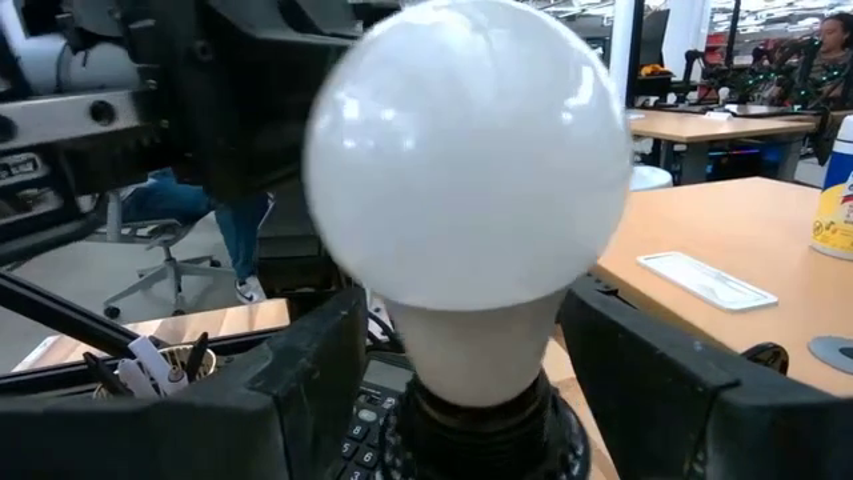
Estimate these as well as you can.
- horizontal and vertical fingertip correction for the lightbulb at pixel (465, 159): Left 0.00 meters, up 0.04 meters.
